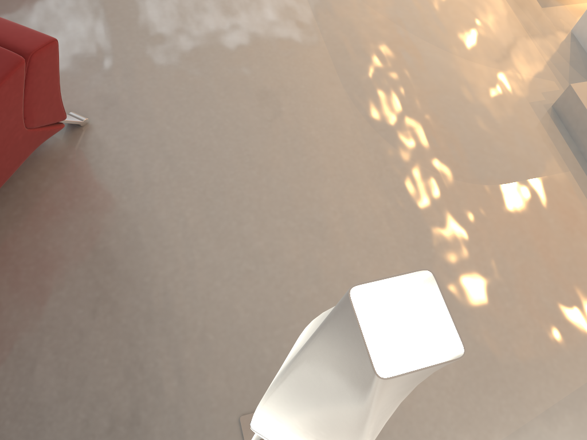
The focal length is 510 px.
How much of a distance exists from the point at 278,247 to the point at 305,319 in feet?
1.28

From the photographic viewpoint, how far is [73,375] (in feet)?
7.15

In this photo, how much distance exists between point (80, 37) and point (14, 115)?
1137 mm

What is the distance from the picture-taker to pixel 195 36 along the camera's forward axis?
317cm

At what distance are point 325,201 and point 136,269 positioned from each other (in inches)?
40.3

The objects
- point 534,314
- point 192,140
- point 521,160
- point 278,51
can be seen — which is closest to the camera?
point 534,314

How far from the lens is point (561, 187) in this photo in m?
2.93

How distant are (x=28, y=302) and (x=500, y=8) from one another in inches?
138

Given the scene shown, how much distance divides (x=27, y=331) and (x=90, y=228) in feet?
1.79

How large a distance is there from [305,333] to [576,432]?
1940 mm

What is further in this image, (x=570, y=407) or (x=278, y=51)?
(x=278, y=51)

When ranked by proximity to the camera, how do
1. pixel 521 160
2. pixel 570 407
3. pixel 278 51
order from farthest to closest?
pixel 278 51, pixel 521 160, pixel 570 407

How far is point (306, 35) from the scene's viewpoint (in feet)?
10.8

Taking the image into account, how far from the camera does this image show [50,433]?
2067 millimetres

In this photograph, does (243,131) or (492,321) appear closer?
(492,321)

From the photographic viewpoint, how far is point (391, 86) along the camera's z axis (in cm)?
315

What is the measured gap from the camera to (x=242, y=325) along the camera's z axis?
2358 mm

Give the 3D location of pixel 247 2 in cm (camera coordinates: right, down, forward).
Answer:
(-30, -144, 336)

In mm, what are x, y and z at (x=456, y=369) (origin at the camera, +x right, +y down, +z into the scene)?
(758, 699, 2370)

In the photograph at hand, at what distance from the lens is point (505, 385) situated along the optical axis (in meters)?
2.36

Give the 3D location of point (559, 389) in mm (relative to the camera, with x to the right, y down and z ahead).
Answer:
(1243, 793, 2379)

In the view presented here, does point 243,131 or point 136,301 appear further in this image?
point 243,131

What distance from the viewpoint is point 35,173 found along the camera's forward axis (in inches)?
103
